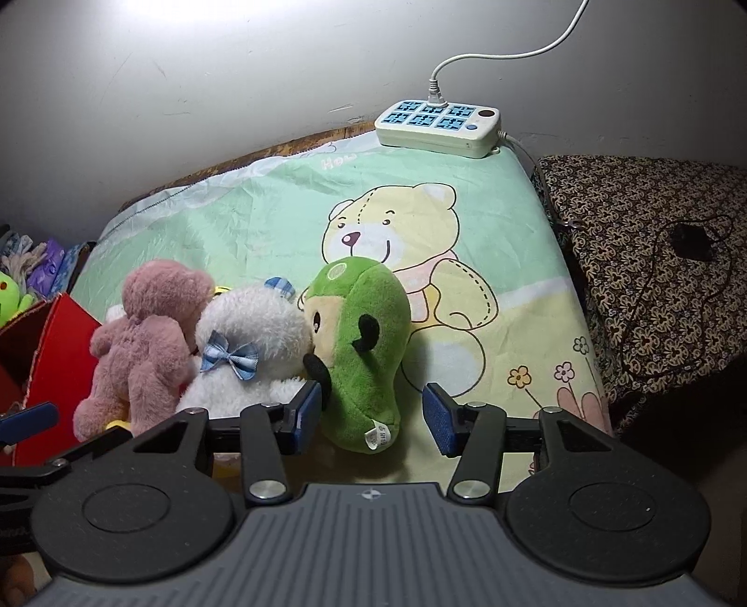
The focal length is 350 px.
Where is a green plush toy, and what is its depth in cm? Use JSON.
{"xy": [364, 296], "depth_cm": 21.6}
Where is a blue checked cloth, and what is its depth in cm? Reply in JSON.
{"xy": [245, 359], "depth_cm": 19.2}
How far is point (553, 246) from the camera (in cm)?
30.2
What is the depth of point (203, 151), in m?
0.559
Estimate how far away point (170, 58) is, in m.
0.395
